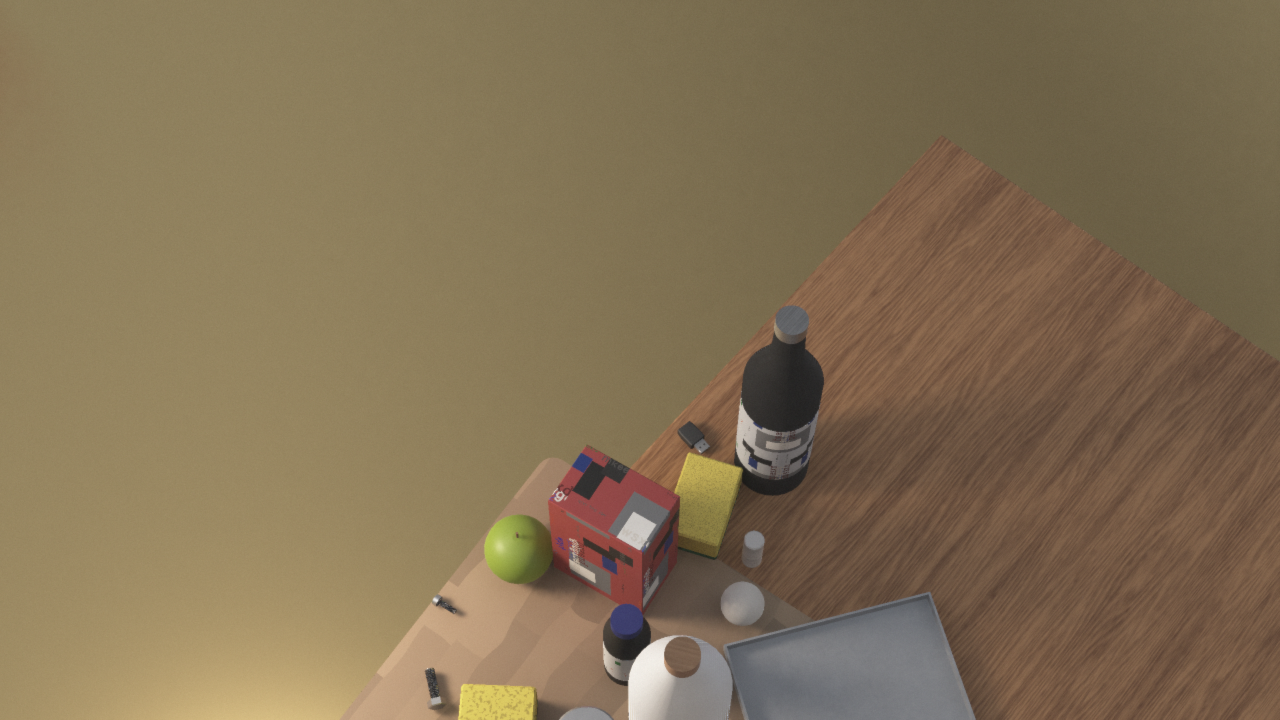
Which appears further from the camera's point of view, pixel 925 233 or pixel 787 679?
pixel 925 233

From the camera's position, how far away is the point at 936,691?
1.904 m

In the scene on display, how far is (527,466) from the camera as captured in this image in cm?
270.1

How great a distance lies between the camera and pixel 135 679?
100.77 inches

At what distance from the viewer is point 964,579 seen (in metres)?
1.960

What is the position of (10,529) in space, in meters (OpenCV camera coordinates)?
(-0.845, 0.228, 2.656)

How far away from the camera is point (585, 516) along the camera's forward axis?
5.940 feet

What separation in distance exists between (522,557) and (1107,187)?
53.54 inches

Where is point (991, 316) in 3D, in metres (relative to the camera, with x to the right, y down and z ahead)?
(0.373, -0.046, 2.098)

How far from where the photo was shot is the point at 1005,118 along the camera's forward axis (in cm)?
296.8

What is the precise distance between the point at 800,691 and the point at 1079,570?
30.9 centimetres

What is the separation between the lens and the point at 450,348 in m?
2.785

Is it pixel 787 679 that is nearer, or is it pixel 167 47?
pixel 787 679

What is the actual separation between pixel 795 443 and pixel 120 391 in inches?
48.08

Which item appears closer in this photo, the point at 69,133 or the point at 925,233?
the point at 925,233

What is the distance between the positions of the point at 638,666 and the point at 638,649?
168 mm

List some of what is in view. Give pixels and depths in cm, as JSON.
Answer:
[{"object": "cylinder", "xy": [752, 549], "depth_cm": 192.2}, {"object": "ball", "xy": [742, 603], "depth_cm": 190.4}]

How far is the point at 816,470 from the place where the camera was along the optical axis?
79.32 inches
